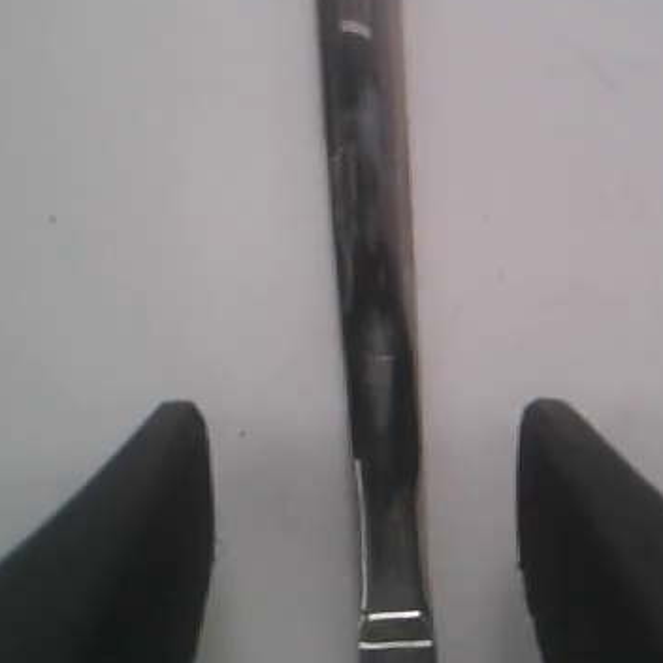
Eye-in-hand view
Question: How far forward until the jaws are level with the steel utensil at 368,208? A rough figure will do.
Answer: 3 cm

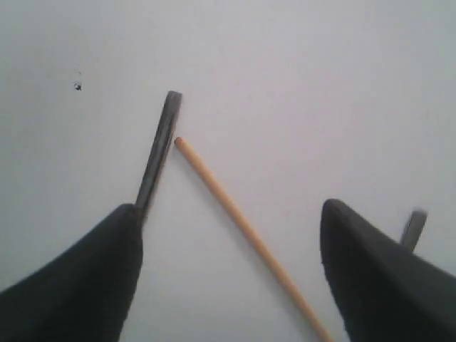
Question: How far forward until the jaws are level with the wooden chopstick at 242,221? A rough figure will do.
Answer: 12 cm

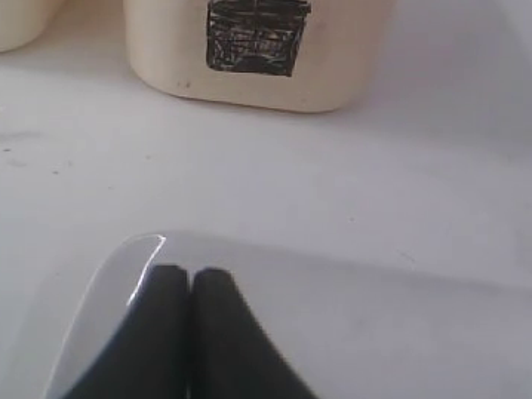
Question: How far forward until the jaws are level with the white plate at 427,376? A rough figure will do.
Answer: 15 cm

